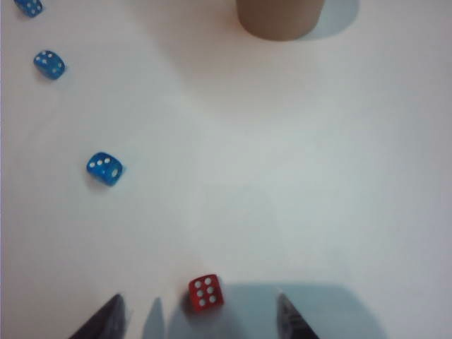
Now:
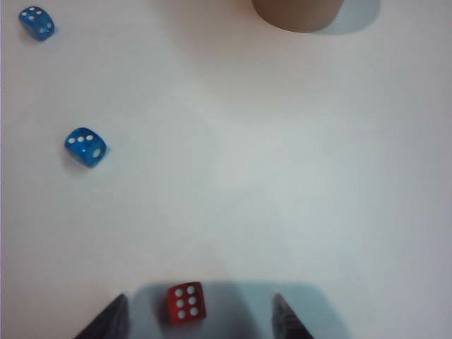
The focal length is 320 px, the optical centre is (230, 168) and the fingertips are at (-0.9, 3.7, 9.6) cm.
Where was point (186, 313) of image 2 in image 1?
[206, 301]
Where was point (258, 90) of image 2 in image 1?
[250, 98]
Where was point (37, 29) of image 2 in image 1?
[50, 69]
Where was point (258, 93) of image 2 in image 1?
[250, 101]
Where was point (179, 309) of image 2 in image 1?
[200, 298]
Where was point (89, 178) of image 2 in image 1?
[110, 195]
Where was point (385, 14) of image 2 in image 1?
[364, 13]
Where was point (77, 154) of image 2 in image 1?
[98, 175]
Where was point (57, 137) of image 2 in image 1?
[79, 162]
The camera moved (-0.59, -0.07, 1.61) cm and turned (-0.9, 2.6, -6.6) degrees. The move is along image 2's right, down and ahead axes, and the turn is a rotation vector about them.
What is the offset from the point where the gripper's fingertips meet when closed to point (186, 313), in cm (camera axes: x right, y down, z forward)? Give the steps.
In image 1: (206, 301)
Lens distortion: small
With the camera's turn undone = (206, 301) rotated by (0.9, -2.6, 6.6) degrees = (177, 291)
Shift in y = 291 − 313 = -22 px
Pixels from centre = 291 − 168 = 123 px
Depth = (focal length × move down − pixels from centre × move ahead) ÷ shift = (320 × (-0.07) − 123 × 1.61) ÷ (-22) = (-22.4 − 198.03) ÷ (-22) = -220.43 ÷ (-22) = 10.0 cm
Right of the camera = (x − centre x) × depth ÷ focal length = (186 − 230) × 10.0 ÷ 320 = -1.4 cm
Down from the camera = (y − centre y) × depth ÷ focal length = (313 − 168) × 10.0 ÷ 320 = 4.5 cm
From the fingertips = (right, down, depth) − fingertips = (-1.4, 4.5, 10.0) − (-0.9, 3.7, 9.6) = (-0.5, 0.8, 0.4) cm
If I closed now, would that point be between the fingertips? yes
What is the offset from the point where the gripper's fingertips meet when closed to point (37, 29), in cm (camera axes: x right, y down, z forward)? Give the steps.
In image 1: (50, 69)
Lens distortion: small, but there's too little parallax to triangulate reliably
Depth ≈ 16.2 cm
Right of the camera = (x − centre x) × depth ÷ focal length = (37 − 230) × 16.2 ÷ 320 = -9.8 cm
Down from the camera = (y − centre y) × depth ÷ focal length = (29 − 168) × 16.2 ÷ 320 = -7.0 cm
From the fingertips = (right, down, depth) − fingertips = (-9.8, -7.0, 16.2) − (-0.9, 3.7, 9.6) = (-8.9, -10.7, 6.6) cm
If I closed now, would that point be between the fingertips? no
